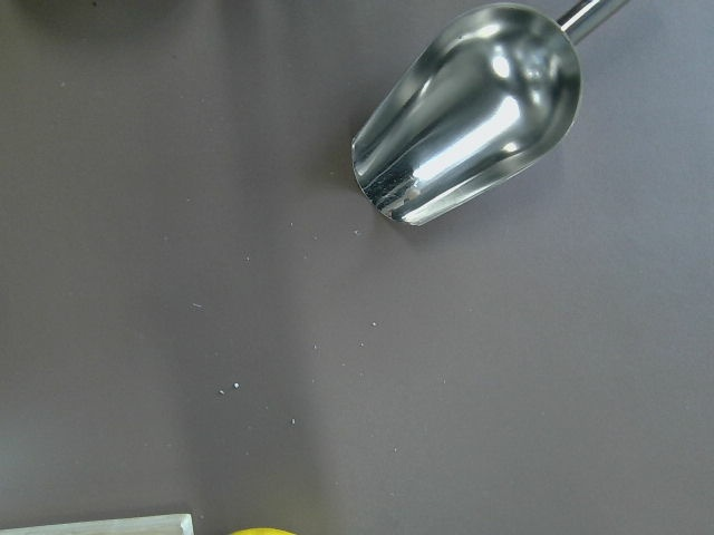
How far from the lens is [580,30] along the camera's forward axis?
0.980 feet

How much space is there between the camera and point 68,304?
0.351 m

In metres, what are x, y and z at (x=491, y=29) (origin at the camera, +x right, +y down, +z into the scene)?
(0.079, -0.141, 0.308)

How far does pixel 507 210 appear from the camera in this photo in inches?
13.56

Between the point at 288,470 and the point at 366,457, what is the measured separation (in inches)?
2.12

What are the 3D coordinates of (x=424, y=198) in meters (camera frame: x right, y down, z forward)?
(0.042, -0.042, 0.327)

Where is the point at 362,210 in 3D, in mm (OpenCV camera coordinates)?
(2, -38, 346)

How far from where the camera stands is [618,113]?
34.2 cm

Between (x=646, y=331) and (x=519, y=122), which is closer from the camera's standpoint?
(x=519, y=122)

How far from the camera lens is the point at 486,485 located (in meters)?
0.348

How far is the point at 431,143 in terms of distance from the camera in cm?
32.4

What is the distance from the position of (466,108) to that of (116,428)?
0.314m

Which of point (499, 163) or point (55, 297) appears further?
point (55, 297)

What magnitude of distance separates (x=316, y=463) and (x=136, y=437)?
124 millimetres

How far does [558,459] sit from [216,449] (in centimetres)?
23.1

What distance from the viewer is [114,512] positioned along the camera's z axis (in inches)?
13.91

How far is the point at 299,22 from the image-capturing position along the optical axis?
0.345 m

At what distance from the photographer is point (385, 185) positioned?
1.097 ft

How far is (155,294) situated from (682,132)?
1.210 feet

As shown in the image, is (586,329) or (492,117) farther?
(586,329)

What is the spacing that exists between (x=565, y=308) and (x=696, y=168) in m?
0.127
